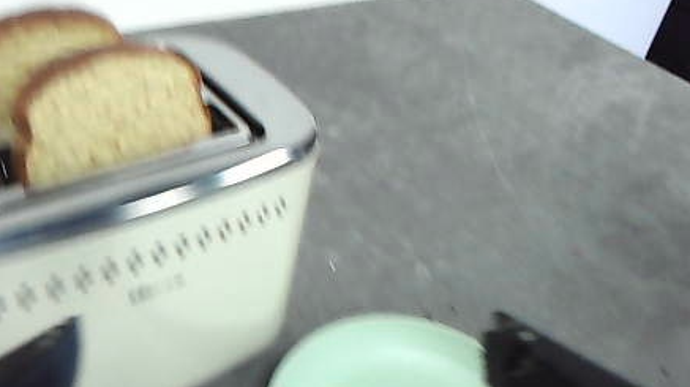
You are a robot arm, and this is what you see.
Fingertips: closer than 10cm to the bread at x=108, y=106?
No.

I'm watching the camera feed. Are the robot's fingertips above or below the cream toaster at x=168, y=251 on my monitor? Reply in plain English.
In the camera image, the robot's fingertips are below the cream toaster at x=168, y=251.

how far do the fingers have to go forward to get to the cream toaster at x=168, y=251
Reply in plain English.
The remaining forward travel before the fingers are even with the cream toaster is 22cm.

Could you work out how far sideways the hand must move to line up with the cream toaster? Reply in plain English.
Lining my fingers up with the cream toaster takes a sideways move of 6cm left.

